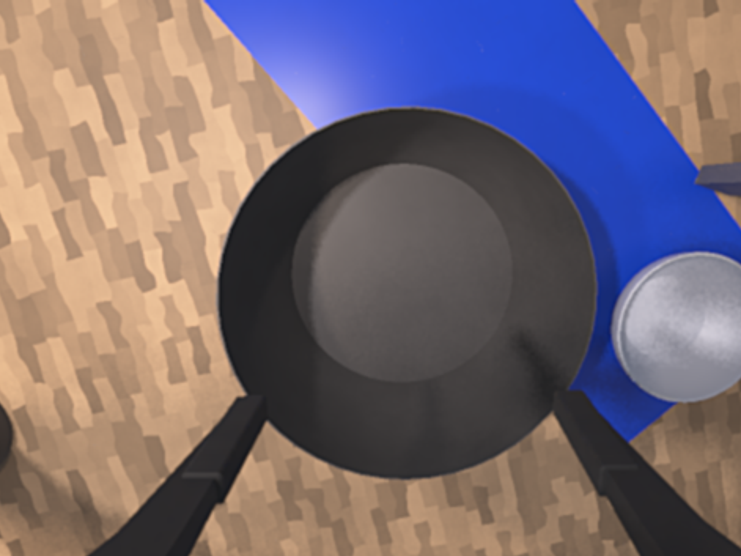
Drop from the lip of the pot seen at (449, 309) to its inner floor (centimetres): 11.0
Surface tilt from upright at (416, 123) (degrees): 8
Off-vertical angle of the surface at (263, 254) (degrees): 18
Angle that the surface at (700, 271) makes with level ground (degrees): 48
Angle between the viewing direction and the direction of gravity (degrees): 10
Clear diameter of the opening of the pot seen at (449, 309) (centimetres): 24.1
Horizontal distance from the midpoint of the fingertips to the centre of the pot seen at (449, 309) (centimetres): 1.7
